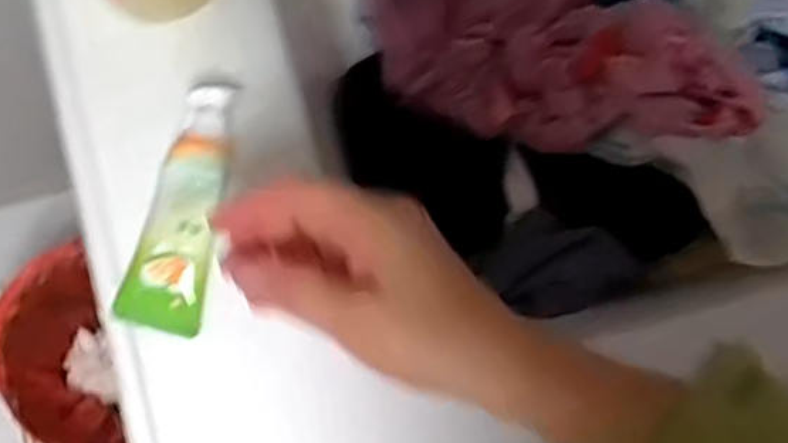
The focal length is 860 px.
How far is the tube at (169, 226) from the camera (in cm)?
44.4
